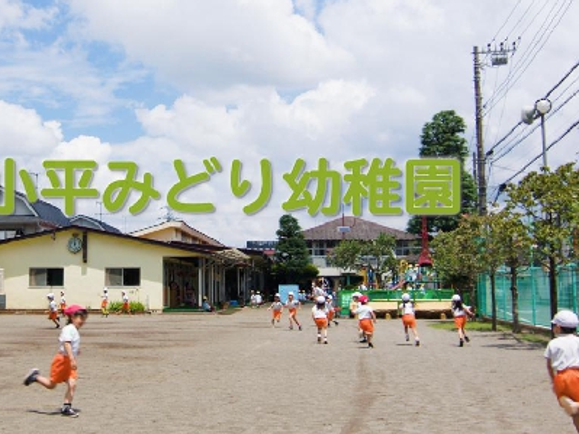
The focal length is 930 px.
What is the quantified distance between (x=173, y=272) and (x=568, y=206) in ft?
108

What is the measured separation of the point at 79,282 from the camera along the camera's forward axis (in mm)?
48950

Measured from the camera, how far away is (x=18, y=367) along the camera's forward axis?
683 inches

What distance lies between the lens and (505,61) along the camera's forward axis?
42059 mm

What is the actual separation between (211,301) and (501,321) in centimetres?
2162

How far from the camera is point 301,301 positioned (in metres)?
62.6

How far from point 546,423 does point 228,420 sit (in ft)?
11.9

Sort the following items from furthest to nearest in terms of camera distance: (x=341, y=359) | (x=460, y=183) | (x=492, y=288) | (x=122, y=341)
(x=460, y=183)
(x=492, y=288)
(x=122, y=341)
(x=341, y=359)

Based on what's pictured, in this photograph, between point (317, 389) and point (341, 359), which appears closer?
point (317, 389)

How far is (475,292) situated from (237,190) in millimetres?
13510

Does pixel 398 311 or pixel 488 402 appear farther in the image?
pixel 398 311

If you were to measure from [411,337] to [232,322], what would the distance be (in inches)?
537

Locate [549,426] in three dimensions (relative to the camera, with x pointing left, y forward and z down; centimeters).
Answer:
(-287, 1108, 234)

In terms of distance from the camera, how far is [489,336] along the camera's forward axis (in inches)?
1212

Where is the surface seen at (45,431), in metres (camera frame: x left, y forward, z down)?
(2.63, 9.92, 2.33)

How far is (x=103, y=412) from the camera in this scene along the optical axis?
1158cm

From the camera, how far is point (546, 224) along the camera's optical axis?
2394cm

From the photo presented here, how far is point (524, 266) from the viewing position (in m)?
33.9

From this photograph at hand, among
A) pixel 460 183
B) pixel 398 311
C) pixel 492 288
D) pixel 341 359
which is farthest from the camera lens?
pixel 460 183

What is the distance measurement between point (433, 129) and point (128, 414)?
56884mm

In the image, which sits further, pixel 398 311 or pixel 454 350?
pixel 398 311

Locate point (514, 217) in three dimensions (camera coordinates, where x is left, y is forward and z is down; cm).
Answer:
(-633, 2790, -2)

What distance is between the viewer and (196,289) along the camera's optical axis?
56.3m
